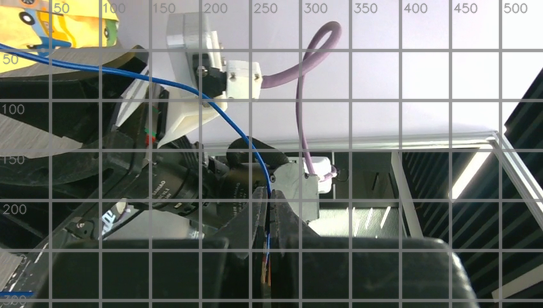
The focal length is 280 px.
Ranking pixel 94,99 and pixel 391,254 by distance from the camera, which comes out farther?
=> pixel 94,99
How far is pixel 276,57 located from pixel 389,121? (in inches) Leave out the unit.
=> 14.3
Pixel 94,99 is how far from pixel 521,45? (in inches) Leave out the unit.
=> 30.8
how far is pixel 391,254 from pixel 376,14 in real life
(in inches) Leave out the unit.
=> 24.5
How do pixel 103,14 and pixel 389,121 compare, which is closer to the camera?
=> pixel 103,14
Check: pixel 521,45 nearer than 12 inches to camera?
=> No.
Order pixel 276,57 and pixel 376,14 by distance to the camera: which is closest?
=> pixel 376,14
